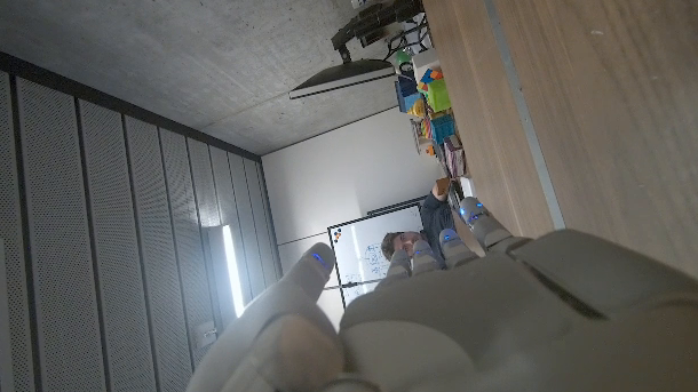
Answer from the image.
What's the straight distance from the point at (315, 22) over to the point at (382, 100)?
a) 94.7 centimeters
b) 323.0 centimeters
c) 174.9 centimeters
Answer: a)
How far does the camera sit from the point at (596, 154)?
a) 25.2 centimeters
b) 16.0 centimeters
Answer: b)
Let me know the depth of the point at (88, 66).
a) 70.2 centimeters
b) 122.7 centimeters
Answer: b)
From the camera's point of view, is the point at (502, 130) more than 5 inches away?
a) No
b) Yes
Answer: b)
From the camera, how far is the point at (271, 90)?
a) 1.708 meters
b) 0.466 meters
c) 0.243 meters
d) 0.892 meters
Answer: a)
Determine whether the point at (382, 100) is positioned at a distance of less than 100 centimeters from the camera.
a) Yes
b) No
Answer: b)
